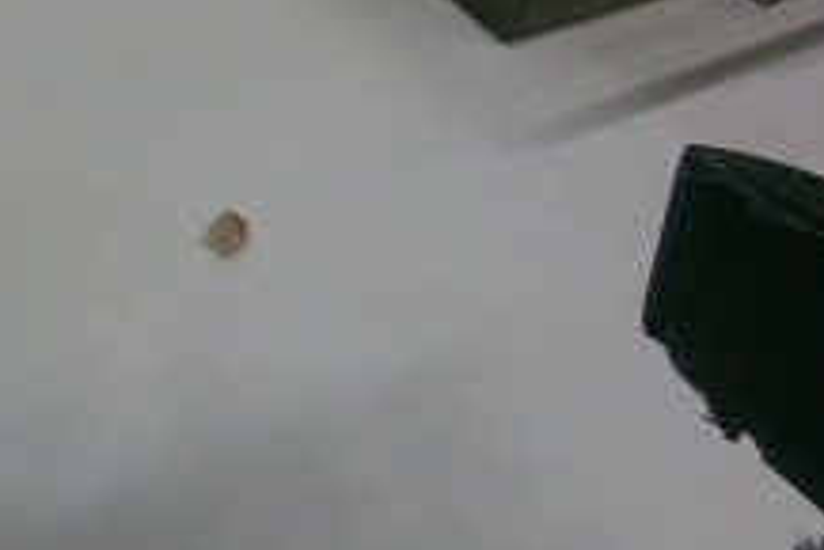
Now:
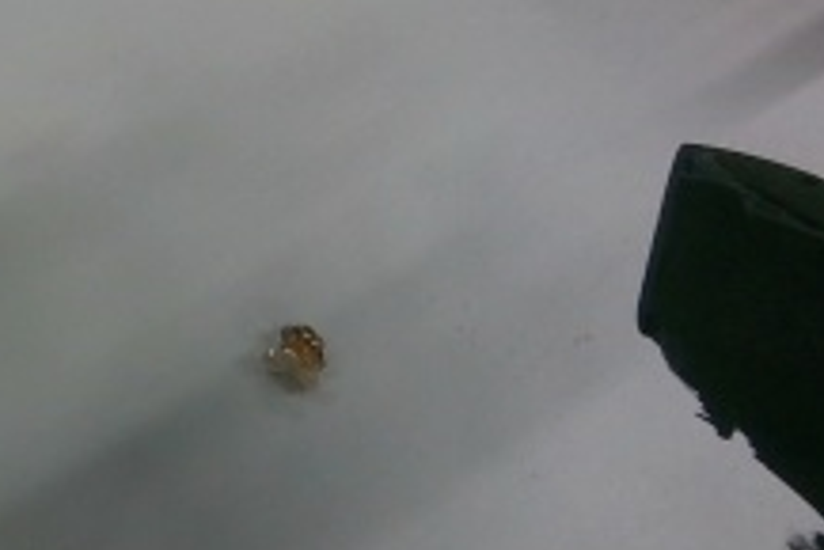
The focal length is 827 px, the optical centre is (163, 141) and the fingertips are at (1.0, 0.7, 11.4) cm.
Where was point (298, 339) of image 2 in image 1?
[229, 222]
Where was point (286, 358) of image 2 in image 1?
[220, 232]
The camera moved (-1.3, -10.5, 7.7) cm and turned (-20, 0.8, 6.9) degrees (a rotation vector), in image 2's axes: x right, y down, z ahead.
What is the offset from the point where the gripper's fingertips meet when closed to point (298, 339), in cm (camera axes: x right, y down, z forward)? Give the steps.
Match in image 1: (229, 222)
Lens distortion: small
Without the rotation = (229, 222) rotated by (20, -0.8, -6.9) degrees = (211, -79)
Disparity in y = -79 - 339 = -418 px
Pixels from centre = -79 - 141 = -220 px
Depth = (focal length * move down - pixels from centre * move ahead) / disparity = (827 * (-10.5) - (-220) * 7.7) / (-418) = (-8683.5 - (-1694)) / (-418) = -6989.5 / (-418) = 16.7 cm
Right of the camera = (x - centre x) * depth / focal length = (298 - 163) * 16.7 / 827 = 2.7 cm
Down from the camera = (y - centre y) * depth / focal length = (339 - 141) * 16.7 / 827 = 4.0 cm
From the fingertips = (right, down, depth) - fingertips = (2.7, 4.0, 16.7) - (1.0, 0.7, 11.4) = (1.7, 3.3, 5.3) cm
Between the fingers? no
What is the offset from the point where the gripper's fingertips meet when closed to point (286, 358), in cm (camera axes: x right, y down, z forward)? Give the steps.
Match in image 1: (220, 232)
Lens distortion: small
Without the rotation = (220, 232) rotated by (20, -0.8, -6.9) degrees = (203, -67)
Disparity in y = -67 - 358 = -425 px
Pixels from centre = -67 - 141 = -208 px
Depth = (focal length * move down - pixels from centre * move ahead) / disparity = (827 * (-10.5) - (-208) * 7.7) / (-425) = (-8683.5 - (-1601.6)) / (-425) = -7081.9 / (-425) = 16.7 cm
Right of the camera = (x - centre x) * depth / focal length = (286 - 163) * 16.7 / 827 = 2.5 cm
Down from the camera = (y - centre y) * depth / focal length = (358 - 141) * 16.7 / 827 = 4.4 cm
From the fingertips = (right, down, depth) - fingertips = (2.5, 4.4, 16.7) - (1.0, 0.7, 11.4) = (1.5, 3.7, 5.3) cm
Between the fingers? no
